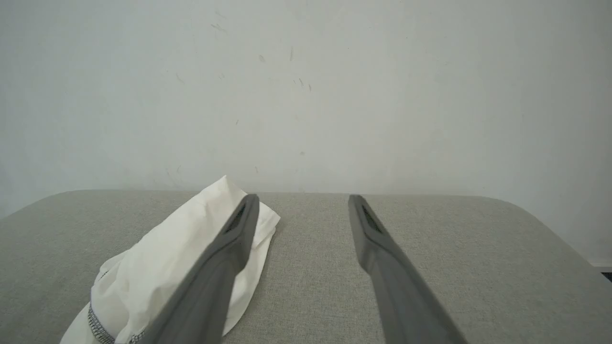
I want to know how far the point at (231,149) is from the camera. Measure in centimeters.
60.3 cm
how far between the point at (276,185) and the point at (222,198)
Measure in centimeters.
31.3 cm
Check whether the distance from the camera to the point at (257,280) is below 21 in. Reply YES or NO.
YES
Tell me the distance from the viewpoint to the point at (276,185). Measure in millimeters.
634 mm
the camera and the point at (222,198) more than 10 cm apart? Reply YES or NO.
YES
